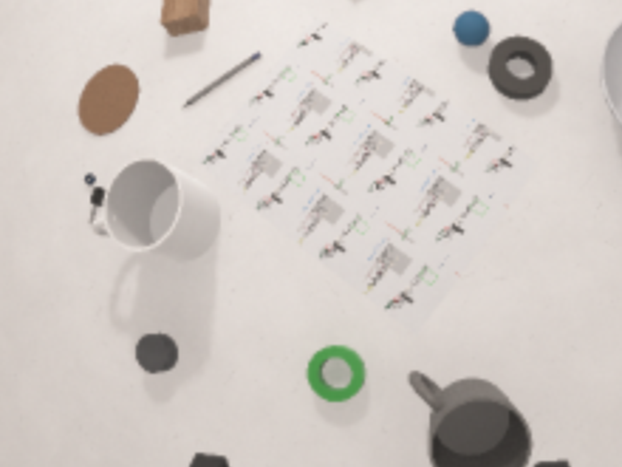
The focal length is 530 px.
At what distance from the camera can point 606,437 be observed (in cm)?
43.6

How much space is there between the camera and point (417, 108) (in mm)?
528

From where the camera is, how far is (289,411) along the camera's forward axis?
20.23 inches

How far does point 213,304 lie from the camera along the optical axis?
1.799ft

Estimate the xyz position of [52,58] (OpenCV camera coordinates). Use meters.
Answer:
(-0.369, -0.234, 0.659)

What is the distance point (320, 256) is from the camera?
1.735 ft

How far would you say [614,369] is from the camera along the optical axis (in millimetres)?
445

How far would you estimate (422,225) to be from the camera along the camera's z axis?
1.672 ft

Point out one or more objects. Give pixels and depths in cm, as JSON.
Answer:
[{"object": "mug", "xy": [473, 434], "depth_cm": 46.5}, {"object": "ball", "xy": [470, 29], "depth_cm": 49.1}, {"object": "cylinder", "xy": [156, 352], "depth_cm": 52.9}, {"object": "pen", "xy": [224, 77], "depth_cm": 57.8}]

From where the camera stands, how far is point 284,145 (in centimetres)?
55.6
